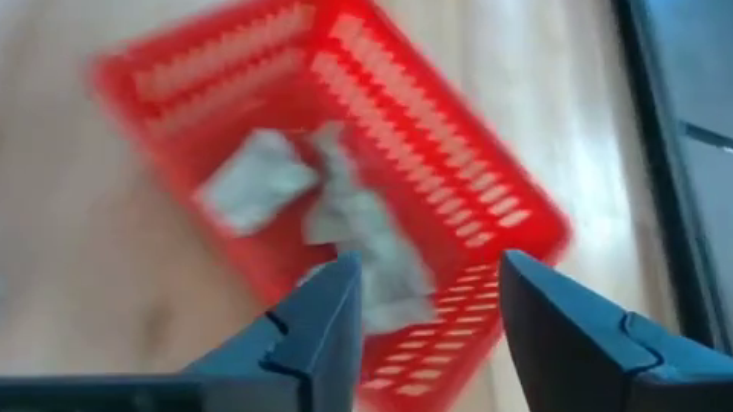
1. Guess how far the surface at (251, 142) is from the lens. I need it in cm. No need to be exact.
Approximately 21 centimetres
2. depth from camera for the surface at (154, 226)
I need it in cm. No need to be exact.
Approximately 20 centimetres
3. Which one's nearer, the surface at (216, 188) or the surface at (164, 6)?
The surface at (216, 188)
